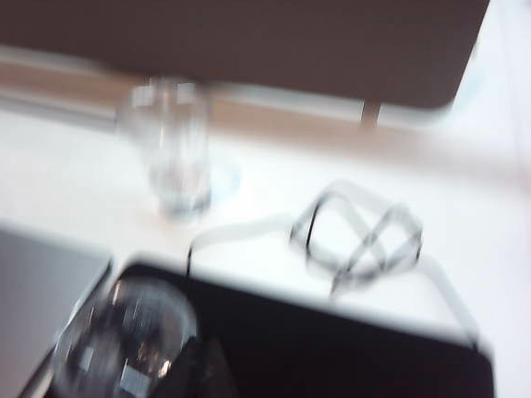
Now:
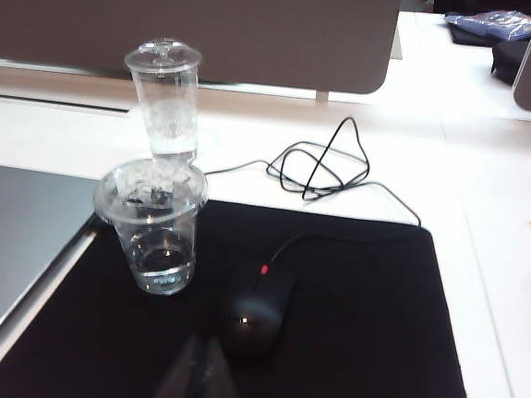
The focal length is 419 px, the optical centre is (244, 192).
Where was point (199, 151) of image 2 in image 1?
[214, 197]
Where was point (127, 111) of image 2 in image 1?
hidden
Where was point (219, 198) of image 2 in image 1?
[229, 279]
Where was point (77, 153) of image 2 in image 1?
[75, 195]
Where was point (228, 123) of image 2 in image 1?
[252, 151]
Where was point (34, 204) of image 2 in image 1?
[14, 288]
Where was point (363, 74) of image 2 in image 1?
[425, 93]
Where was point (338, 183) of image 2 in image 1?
[378, 262]
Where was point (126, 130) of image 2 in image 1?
[134, 159]
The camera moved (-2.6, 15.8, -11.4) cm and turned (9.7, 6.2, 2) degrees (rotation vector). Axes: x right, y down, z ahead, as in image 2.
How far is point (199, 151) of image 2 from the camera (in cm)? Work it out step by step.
In image 1: (214, 197)
Lens distortion: small
Corrected for the turn = (214, 197) rotated by (-9.7, -6.2, -2) degrees = (168, 271)
Shift in y = 271 - 151 = 120 px
Pixels from centre = 271 - 192 = 79 px
Depth = (focal length * move down - pixels from centre * move ahead) / shift = (419 * 15.8 - 79 * (-11.4)) / 120 = (6620.2 - (-900.6)) / 120 = 7520.8 / 120 = 62.7 cm
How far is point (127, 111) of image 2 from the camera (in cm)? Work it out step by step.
In image 1: hidden, so can't triangulate
Depth: about 73.3 cm
